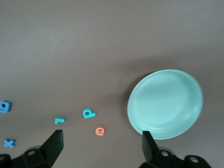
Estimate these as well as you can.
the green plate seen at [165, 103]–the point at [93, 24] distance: 27.9 cm.
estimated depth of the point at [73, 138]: 39.6 cm.
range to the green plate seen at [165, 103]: 37.5 cm.
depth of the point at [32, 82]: 34.8 cm.
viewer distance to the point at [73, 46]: 32.9 cm.
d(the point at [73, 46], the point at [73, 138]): 25.9 cm.
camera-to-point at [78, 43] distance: 32.7 cm.
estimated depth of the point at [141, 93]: 36.4 cm.
